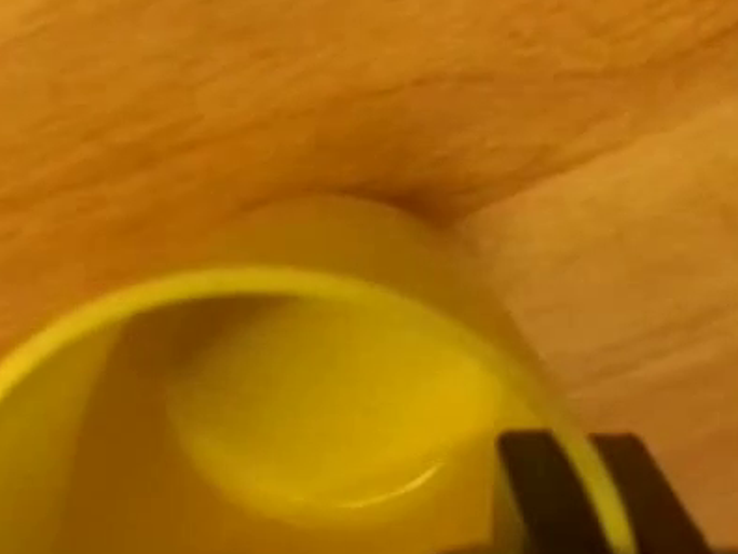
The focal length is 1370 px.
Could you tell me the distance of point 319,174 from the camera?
0.217 meters

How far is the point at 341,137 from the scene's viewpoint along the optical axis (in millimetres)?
215

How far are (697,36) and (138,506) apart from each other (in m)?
0.113

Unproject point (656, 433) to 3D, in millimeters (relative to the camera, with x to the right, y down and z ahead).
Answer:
(50, 27, 238)

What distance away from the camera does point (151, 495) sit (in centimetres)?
20.3

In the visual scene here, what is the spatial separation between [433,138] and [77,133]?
0.055m

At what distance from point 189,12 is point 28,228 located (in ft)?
0.138

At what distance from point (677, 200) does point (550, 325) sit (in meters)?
0.029

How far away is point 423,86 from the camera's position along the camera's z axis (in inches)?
8.46

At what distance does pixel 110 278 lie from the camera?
0.715ft

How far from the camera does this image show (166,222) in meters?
0.216

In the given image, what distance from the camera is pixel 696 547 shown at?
13.8 centimetres

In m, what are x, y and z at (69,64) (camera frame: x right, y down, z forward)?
(-0.045, -0.032, 0.207)

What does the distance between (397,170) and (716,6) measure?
5.5cm

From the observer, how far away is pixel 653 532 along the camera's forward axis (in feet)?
0.462

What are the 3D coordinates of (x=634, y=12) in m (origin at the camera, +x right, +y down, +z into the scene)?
(0.041, -0.041, 0.216)

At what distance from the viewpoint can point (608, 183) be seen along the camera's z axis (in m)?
0.223
